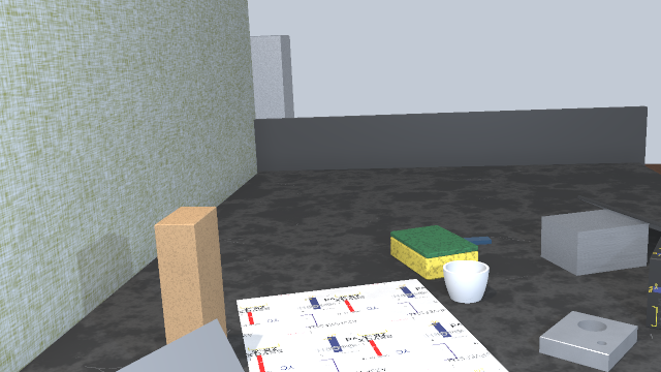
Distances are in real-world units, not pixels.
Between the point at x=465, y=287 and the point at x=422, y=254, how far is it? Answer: roughly 9 cm
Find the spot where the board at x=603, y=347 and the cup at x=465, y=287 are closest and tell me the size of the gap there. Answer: roughly 10 cm
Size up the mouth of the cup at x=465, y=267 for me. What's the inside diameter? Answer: roughly 4 cm
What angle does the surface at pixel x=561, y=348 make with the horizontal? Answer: roughly 89 deg
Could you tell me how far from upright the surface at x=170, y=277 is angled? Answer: roughly 0 deg
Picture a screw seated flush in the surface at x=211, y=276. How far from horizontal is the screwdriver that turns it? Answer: roughly 0 deg
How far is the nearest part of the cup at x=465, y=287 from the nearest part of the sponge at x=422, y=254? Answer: roughly 4 cm
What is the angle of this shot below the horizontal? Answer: roughly 12 deg
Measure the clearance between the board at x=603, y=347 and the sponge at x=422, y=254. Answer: roughly 17 cm
